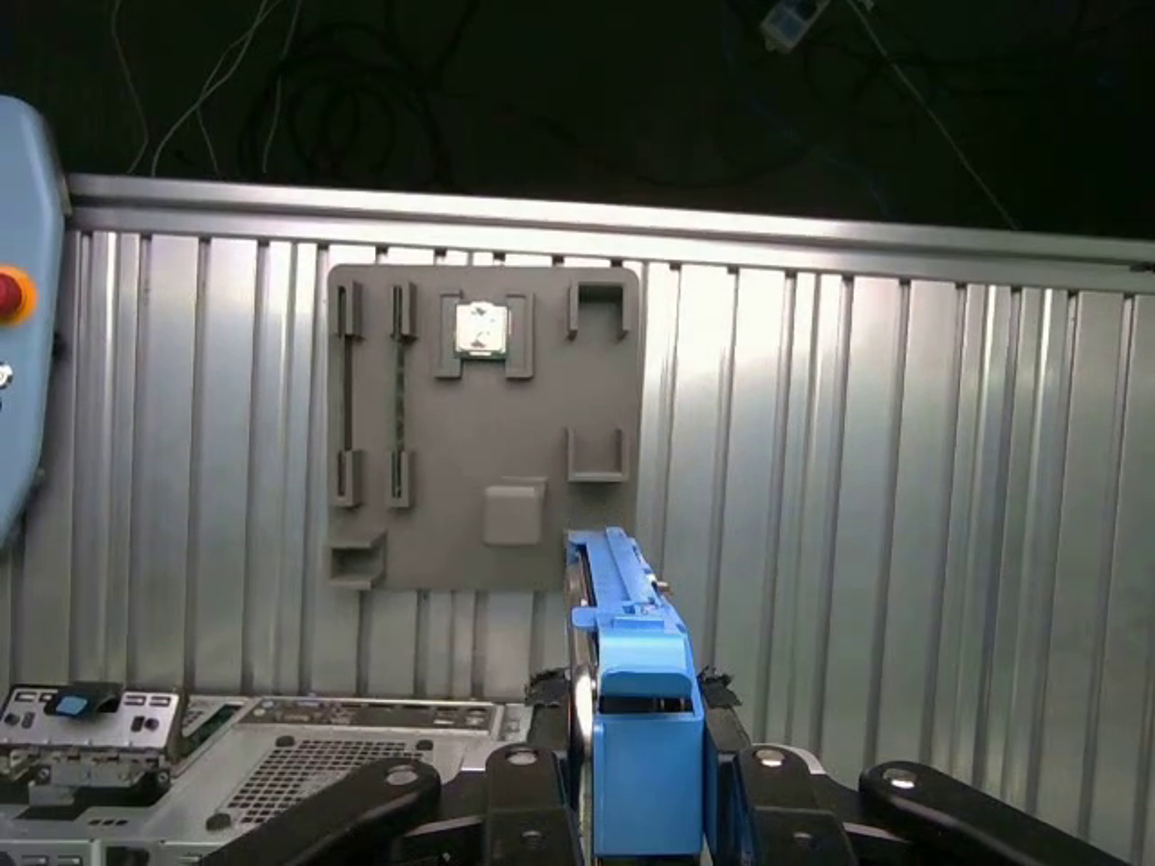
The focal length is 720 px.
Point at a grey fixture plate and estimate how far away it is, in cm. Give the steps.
Pixel: (486, 424)
Opposite edges: (483, 591), (485, 268)
Apparent size = sqrt((485 - 483)^2 + (591 - 268)^2) = 323 px
True size ≈ 21.5 cm
Distance from the camera = focal length * true size / apparent size = 720 * 21.5 / 323 = 47.9 cm
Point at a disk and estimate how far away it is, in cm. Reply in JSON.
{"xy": [614, 594], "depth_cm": 17.2}
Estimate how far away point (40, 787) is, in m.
0.36
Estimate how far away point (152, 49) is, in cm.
126.8
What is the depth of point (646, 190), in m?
1.29
